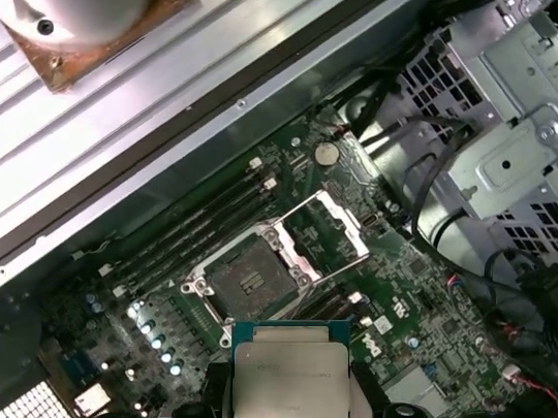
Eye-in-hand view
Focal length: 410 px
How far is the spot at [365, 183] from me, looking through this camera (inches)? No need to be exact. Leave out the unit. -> 14
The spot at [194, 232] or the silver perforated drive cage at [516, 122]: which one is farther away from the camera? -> spot at [194, 232]
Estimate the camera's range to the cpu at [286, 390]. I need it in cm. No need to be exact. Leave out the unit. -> 15
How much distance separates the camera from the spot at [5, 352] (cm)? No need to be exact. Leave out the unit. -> 24
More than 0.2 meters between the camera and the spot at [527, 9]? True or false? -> true
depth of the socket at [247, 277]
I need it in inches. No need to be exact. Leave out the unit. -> 13
